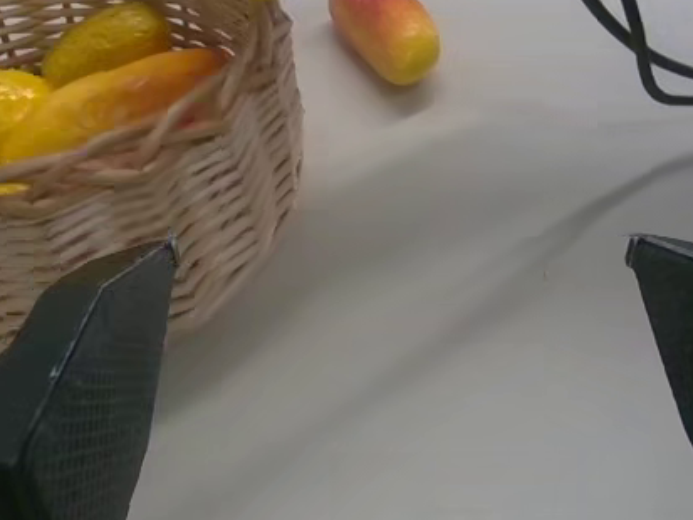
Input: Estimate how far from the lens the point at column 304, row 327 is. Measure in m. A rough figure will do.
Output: 0.28
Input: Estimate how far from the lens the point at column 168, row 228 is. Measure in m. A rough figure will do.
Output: 0.24
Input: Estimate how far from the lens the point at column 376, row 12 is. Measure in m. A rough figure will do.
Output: 0.39
